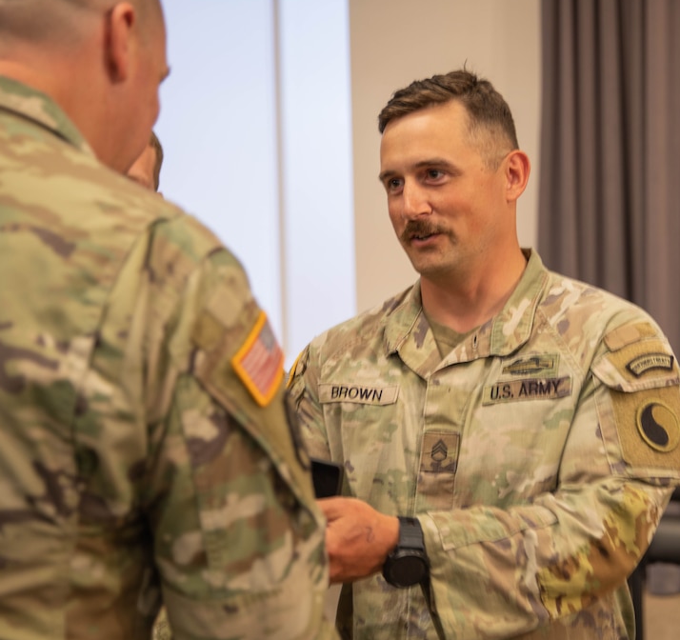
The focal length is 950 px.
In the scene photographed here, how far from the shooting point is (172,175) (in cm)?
381

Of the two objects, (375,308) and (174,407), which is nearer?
(174,407)

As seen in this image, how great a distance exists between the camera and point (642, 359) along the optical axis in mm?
1452

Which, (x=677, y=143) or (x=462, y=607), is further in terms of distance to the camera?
(x=677, y=143)

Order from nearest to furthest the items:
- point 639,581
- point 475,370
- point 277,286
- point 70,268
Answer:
point 70,268, point 475,370, point 639,581, point 277,286

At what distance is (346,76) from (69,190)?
10.6 feet

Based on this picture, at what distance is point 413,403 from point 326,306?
2278 mm

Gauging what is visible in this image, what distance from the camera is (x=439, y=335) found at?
1.67 meters

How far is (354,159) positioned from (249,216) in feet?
2.09

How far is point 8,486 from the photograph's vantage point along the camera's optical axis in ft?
2.52

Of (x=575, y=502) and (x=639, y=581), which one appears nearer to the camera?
(x=575, y=502)

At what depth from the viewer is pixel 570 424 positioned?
147 centimetres

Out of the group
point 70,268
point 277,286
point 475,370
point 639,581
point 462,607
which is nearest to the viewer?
point 70,268

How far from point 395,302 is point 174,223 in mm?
985

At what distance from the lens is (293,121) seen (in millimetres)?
3862

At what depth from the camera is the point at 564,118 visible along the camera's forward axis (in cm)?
403

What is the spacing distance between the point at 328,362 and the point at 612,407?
1.71 feet

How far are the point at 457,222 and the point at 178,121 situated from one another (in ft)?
7.95

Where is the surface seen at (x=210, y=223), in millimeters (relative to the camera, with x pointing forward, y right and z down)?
(3780, -519, -388)

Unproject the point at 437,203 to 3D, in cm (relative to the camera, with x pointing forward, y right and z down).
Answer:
(166, 17, -20)

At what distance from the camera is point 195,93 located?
386cm

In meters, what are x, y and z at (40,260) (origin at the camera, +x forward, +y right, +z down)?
(0.77, -0.25, -0.05)

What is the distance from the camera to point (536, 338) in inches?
61.1
